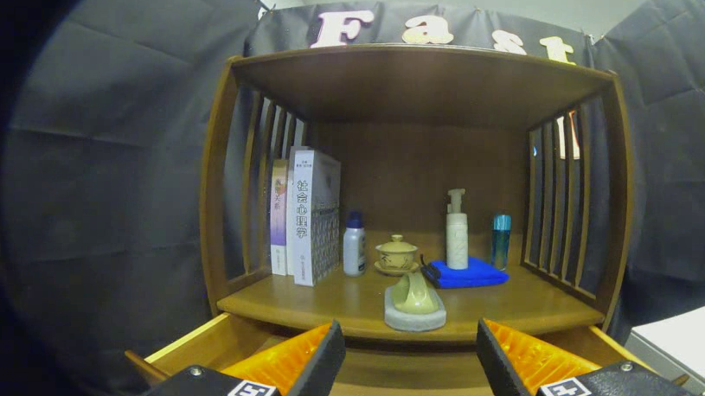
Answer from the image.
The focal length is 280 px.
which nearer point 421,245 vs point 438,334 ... Point 438,334
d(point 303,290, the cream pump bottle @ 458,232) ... 0.315 metres
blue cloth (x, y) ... 473,275
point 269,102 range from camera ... 0.494 metres
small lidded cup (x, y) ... 396,254
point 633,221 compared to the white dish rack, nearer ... White dish rack not found
